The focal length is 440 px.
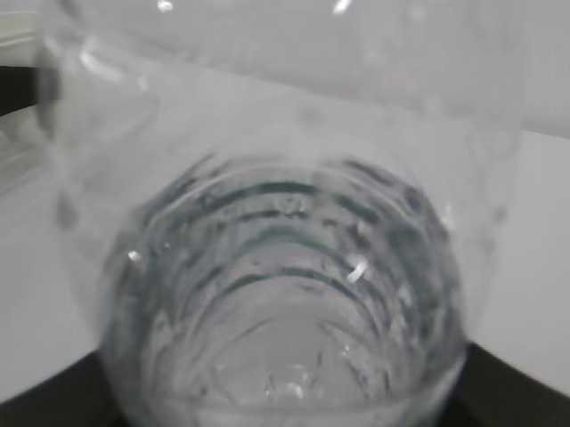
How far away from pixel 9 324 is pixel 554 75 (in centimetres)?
42.3

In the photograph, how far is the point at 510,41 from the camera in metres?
0.36

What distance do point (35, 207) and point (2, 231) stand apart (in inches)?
1.10

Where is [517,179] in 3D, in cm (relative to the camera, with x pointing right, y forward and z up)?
(17.2, 32.8, 1.4)

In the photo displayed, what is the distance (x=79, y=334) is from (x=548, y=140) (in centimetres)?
37.7

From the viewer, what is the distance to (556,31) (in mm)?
343

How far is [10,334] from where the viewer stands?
0.758 feet

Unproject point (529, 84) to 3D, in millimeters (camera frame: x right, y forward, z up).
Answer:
(205, 373, 95)

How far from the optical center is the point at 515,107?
0.38 metres

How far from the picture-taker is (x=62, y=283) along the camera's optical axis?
25.9cm

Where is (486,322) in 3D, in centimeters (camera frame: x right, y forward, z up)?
(10.3, 22.7, -6.5)

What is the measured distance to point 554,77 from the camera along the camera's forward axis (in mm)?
361

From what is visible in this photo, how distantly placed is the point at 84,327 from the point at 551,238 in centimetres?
28.1

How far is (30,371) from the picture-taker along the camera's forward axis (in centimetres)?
21.3

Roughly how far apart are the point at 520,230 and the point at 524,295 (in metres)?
0.06

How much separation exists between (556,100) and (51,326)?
406 mm

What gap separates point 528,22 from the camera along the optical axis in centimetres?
34.8

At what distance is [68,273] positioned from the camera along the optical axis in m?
0.27
